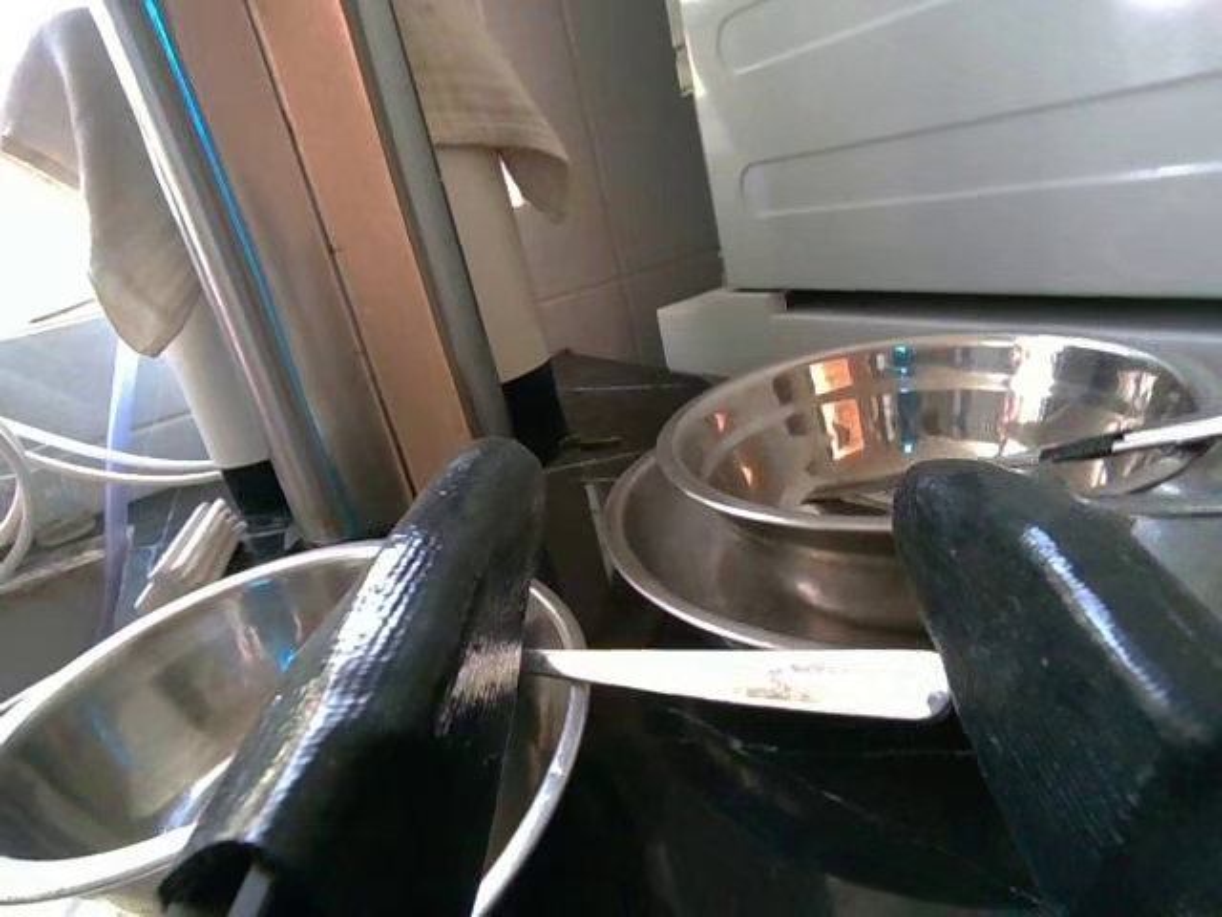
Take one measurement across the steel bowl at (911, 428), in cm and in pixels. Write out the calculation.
Physical size ≈ 13.3 cm
Edges: (681, 488), (1163, 363)
Apparent size = √((1163 - 681)² + (488 - 363)²) = 498 px
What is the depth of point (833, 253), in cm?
45.4
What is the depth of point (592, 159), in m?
0.65
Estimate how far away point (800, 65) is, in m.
0.42
